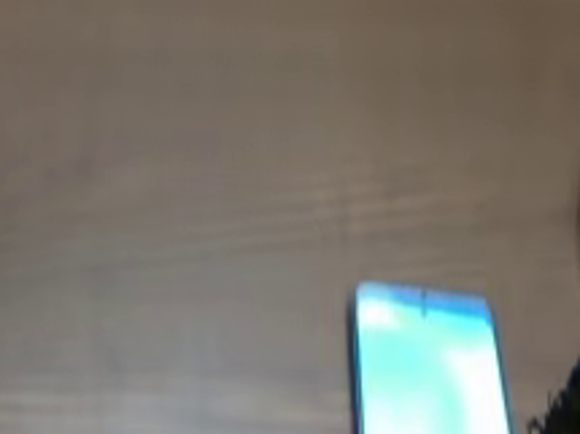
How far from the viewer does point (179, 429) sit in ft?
1.347

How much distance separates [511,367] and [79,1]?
1.048 ft

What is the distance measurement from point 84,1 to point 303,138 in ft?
0.521

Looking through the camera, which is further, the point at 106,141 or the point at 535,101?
the point at 535,101

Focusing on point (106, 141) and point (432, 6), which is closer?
point (106, 141)

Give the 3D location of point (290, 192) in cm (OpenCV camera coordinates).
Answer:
(-0.2, -1.4, 49.5)

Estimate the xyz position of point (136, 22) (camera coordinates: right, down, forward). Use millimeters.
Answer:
(-95, -120, 527)

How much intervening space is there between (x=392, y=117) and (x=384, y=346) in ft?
0.505

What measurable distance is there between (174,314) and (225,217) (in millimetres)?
65

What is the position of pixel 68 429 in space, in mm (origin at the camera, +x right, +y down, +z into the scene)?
(-100, 95, 394)

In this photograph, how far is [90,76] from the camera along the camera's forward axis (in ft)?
1.623

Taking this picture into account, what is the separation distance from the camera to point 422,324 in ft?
1.538

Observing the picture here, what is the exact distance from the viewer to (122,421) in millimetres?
404

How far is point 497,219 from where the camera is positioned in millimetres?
530

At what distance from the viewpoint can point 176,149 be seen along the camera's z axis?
0.487 metres

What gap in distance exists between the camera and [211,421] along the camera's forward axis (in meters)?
0.418

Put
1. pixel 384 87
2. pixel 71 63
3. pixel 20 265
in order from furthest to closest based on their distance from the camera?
pixel 384 87
pixel 71 63
pixel 20 265

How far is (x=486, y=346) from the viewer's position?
473 mm

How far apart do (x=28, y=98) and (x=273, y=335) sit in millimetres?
186

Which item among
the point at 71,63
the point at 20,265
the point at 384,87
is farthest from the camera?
the point at 384,87

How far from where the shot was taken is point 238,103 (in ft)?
1.698

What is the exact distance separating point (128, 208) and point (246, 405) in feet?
0.383

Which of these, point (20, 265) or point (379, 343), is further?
point (379, 343)
